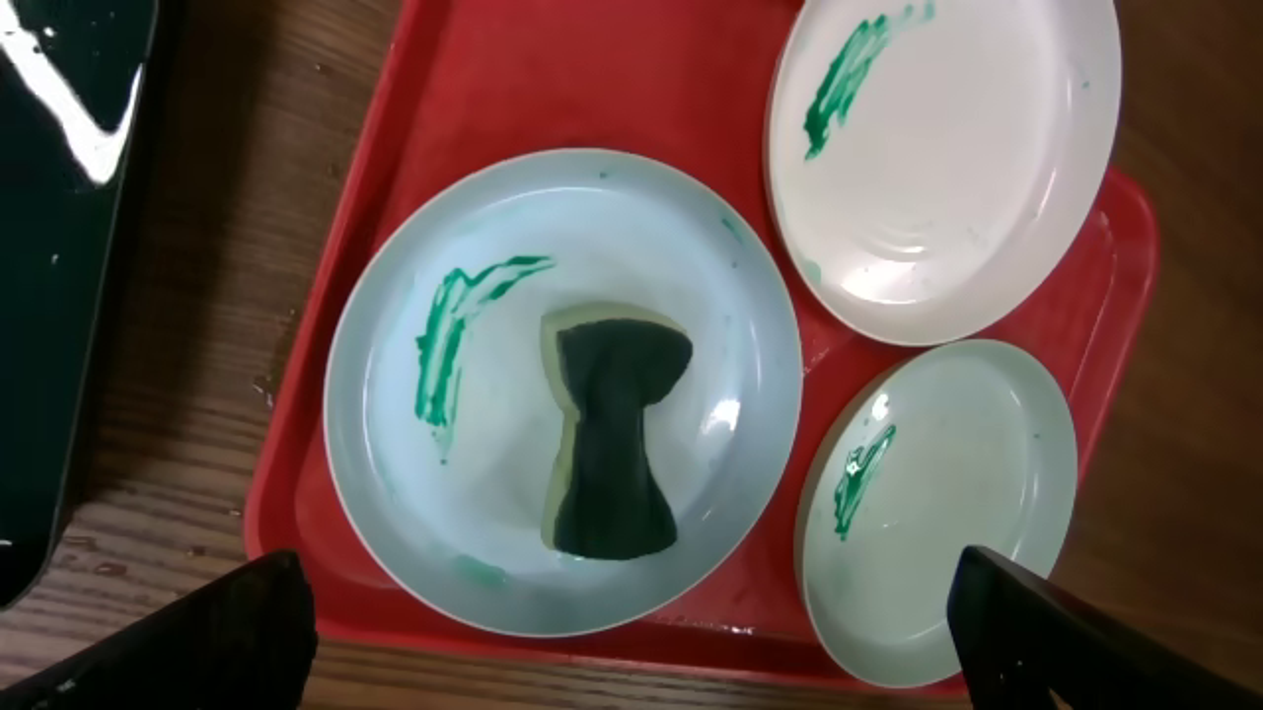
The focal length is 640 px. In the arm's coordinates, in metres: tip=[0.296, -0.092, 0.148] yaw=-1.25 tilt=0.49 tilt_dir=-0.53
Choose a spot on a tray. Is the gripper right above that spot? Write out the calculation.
Tray: at (520, 77)
Going straight down, the gripper lands at: (473, 388)
Gap right in the image ≈ 0.018 m
Gap up in the image ≈ 0.114 m
Image right, in the arm's axes = (cos(yaw), sin(yaw)) = (cos(-1.25), sin(-1.25)) = (0.315, -0.949)
Image up, in the arm's axes = (-sin(yaw), cos(yaw)) = (0.949, 0.315)
Move = gap right × image right + gap up × image up = 0.018 × (0.315, -0.949) + 0.114 × (0.949, 0.315) = (0.114, 0.019) m
New position = tip + move = (0.296, -0.092) + (0.114, 0.019) = (0.410, -0.073) m
Distance to move = √(0.114² + 0.019²) = 0.116 m
Lined up (within 0.02 m)? 0.116 ≥ 0.02, so no
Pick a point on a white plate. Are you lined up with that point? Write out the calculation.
White plate: at (936, 180)
Going straight down, the gripper lands at: (473, 388)
Gap right in the image ≈ 0.216 m
Gap up in the image ≈ 0.089 m
Image right, in the arm's axes = (cos(yaw), sin(yaw)) = (cos(-1.25), sin(-1.25)) = (0.315, -0.949)
Image up, in the arm's axes = (-sin(yaw), cos(yaw)) = (0.949, 0.315)
Move = gap right × image right + gap up × image up = 0.216 × (0.315, -0.949) + 0.089 × (0.949, 0.315) = (0.153, -0.177) m
New position = tip + move = (0.296, -0.092) + (0.153, -0.177) = (0.449, -0.269) m
Distance to move = √(0.153² + (-0.177)²) = 0.234 m
Lined up (within 0.02 m)? 0.234 ≥ 0.02, so no
